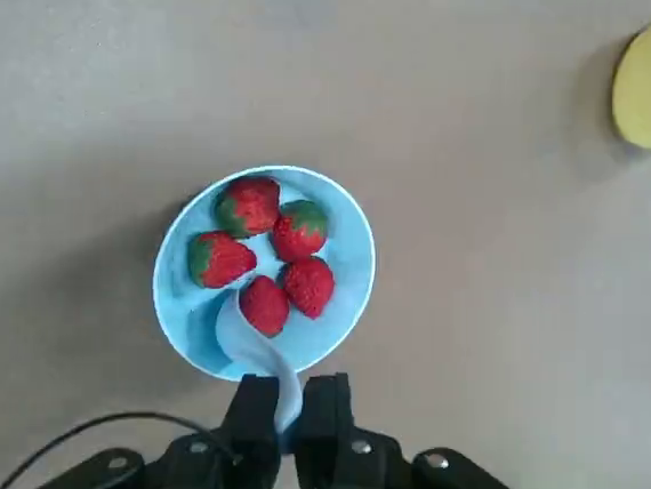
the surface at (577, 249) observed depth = 410 mm
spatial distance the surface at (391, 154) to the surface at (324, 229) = 82 mm
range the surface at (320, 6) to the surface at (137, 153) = 131 mm
